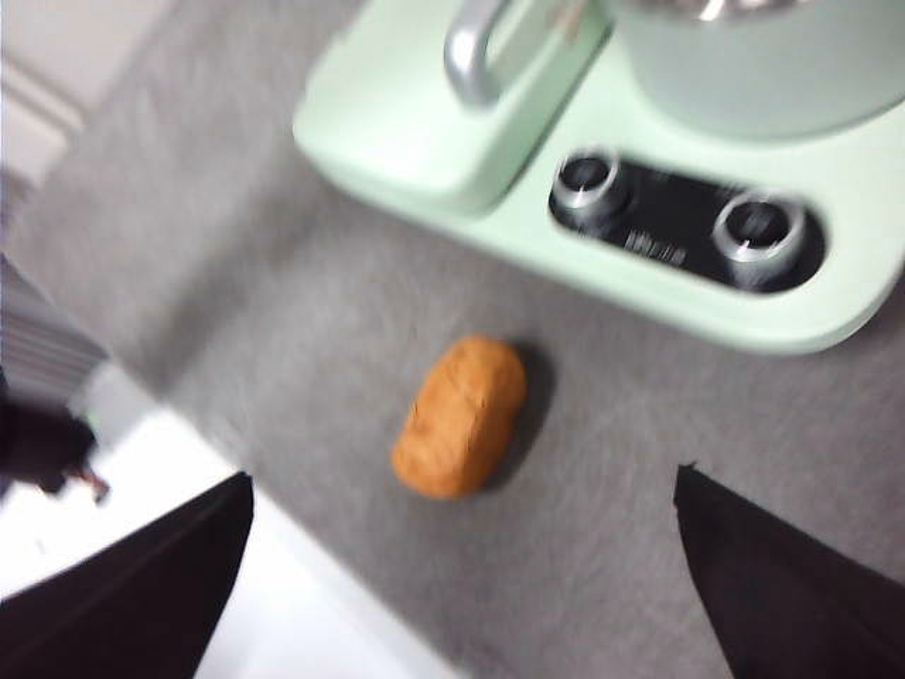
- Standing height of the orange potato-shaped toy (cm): 4.8
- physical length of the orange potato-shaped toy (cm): 8.8
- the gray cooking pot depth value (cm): 26.1
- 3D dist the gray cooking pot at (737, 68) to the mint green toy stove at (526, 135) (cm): 11.4
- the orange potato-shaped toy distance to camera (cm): 32.5
